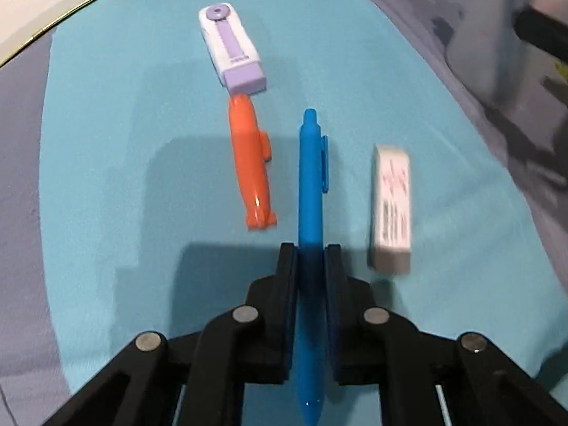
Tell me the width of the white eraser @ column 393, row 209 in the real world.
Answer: 1.8 cm
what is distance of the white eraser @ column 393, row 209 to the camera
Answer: 13.4 cm
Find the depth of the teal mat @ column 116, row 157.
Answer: 14.2 cm
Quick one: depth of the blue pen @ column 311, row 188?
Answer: 13.5 cm
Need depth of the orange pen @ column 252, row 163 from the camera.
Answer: 13.6 cm
